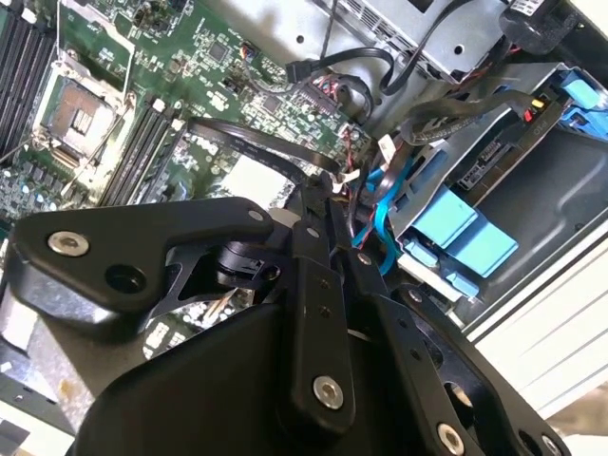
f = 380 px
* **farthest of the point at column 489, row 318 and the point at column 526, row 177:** the point at column 526, row 177
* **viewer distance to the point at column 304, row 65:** 27.8 cm
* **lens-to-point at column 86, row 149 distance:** 34.1 cm
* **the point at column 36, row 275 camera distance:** 6.1 cm
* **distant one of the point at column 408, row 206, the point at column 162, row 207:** the point at column 408, row 206
